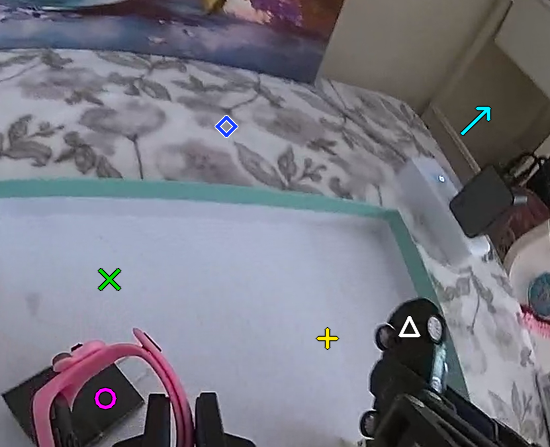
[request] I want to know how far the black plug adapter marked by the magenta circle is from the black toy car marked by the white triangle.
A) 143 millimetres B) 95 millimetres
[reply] A
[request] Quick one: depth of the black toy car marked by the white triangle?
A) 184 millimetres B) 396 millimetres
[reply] A
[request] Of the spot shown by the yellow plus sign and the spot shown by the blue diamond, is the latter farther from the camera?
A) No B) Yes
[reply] B
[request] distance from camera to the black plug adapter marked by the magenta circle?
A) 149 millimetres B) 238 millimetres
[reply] A
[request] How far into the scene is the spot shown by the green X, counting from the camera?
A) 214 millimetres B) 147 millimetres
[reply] A
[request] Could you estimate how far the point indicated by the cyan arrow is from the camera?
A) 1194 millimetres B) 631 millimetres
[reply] B
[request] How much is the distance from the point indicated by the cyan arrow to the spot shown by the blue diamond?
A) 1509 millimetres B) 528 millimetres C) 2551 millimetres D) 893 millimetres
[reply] B
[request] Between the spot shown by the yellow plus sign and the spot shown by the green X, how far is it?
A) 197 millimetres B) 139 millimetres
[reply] B
